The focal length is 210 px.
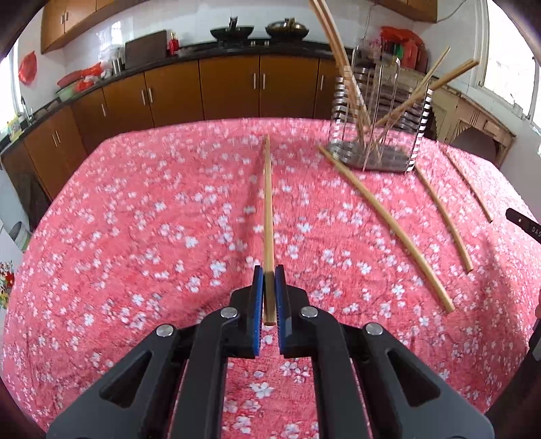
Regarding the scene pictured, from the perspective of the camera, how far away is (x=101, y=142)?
114.8 centimetres

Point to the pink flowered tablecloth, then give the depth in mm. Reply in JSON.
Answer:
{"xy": [135, 236], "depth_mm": 159}

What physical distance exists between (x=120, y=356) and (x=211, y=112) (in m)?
1.374

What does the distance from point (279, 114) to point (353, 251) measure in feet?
4.287

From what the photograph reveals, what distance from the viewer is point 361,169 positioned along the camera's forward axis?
0.240m

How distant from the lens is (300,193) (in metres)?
0.203

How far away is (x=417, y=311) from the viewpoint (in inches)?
4.63

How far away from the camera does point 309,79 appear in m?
1.069

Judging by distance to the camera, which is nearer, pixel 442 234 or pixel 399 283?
pixel 399 283

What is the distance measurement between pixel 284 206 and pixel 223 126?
0.689 feet

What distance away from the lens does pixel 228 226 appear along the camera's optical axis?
6.72 inches

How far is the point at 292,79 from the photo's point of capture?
1069 millimetres

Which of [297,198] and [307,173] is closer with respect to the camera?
[297,198]

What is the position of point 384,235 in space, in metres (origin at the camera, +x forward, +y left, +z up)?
(0.168, -0.103, -0.014)

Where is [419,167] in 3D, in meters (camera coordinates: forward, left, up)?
(0.265, -0.241, 0.084)

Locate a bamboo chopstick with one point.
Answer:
[268,203]

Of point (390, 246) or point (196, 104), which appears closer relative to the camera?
point (390, 246)

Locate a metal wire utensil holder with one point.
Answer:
(379, 111)

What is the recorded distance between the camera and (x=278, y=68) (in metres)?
1.012

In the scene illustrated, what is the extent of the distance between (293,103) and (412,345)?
1379 millimetres
